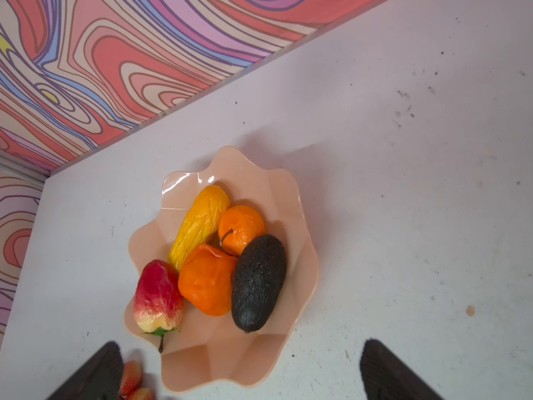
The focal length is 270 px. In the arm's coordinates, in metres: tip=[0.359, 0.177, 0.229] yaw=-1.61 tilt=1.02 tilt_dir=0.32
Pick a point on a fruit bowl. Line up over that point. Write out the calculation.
Fruit bowl: at (222, 362)
Where the gripper would land: (346, 345)
Error right in the image ≈ -0.119 m
Error up in the image ≈ -0.014 m
Image right, in the arm's axes = (cos(yaw), sin(yaw)) = (cos(-1.61), sin(-1.61)) = (-0.039, -0.999)
Image up, in the arm's axes = (-sin(yaw), cos(yaw)) = (0.999, -0.039)
Move = error right * image right + error up * image up = -0.119 * (-0.039, -0.999) + (-0.014) * (0.999, -0.039) = (-0.009, 0.119) m
Goal = tip + move = (0.359, 0.177) + (-0.009, 0.119) = (0.350, 0.296) m
Length of the move = sqrt((-0.009)^2 + 0.119^2) = 0.119 m
Lined up already (within 0.02 m)? 0.119 >= 0.02, so no
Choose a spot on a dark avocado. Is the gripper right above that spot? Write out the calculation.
Dark avocado: at (257, 283)
Where the gripper would land: (346, 345)
Error right in the image ≈ -0.065 m
Error up in the image ≈ 0.052 m
Image right, in the arm's axes = (cos(yaw), sin(yaw)) = (cos(-1.61), sin(-1.61)) = (-0.039, -0.999)
Image up, in the arm's axes = (-sin(yaw), cos(yaw)) = (0.999, -0.039)
Move = error right * image right + error up * image up = -0.065 * (-0.039, -0.999) + 0.052 * (0.999, -0.039) = (0.054, 0.063) m
Goal = tip + move = (0.359, 0.177) + (0.054, 0.063) = (0.413, 0.240) m
Length of the move = sqrt(0.054^2 + 0.063^2) = 0.083 m
Lined up (within 0.02 m)? 0.083 >= 0.02, so no
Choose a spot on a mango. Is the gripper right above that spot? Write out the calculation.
Mango: at (199, 225)
Where the gripper would land: (346, 345)
Error right in the image ≈ -0.145 m
Error up in the image ≈ 0.127 m
Image right, in the arm's axes = (cos(yaw), sin(yaw)) = (cos(-1.61), sin(-1.61)) = (-0.039, -0.999)
Image up, in the arm's axes = (-sin(yaw), cos(yaw)) = (0.999, -0.039)
Move = error right * image right + error up * image up = -0.145 * (-0.039, -0.999) + 0.127 * (0.999, -0.039) = (0.133, 0.140) m
Goal = tip + move = (0.359, 0.177) + (0.133, 0.140) = (0.492, 0.317) m
Length of the move = sqrt(0.133^2 + 0.140^2) = 0.193 m
Lined up (within 0.02 m)? 0.193 >= 0.02, so no
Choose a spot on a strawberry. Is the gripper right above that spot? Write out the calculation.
Strawberry: at (158, 295)
Where the gripper would land: (346, 345)
Error right in the image ≈ -0.180 m
Error up in the image ≈ 0.049 m
Image right, in the arm's axes = (cos(yaw), sin(yaw)) = (cos(-1.61), sin(-1.61)) = (-0.039, -0.999)
Image up, in the arm's axes = (-sin(yaw), cos(yaw)) = (0.999, -0.039)
Move = error right * image right + error up * image up = -0.180 * (-0.039, -0.999) + 0.049 * (0.999, -0.039) = (0.056, 0.178) m
Goal = tip + move = (0.359, 0.177) + (0.056, 0.178) = (0.415, 0.355) m
Length of the move = sqrt(0.056^2 + 0.178^2) = 0.187 m
Lined up (within 0.02 m)? 0.187 >= 0.02, so no
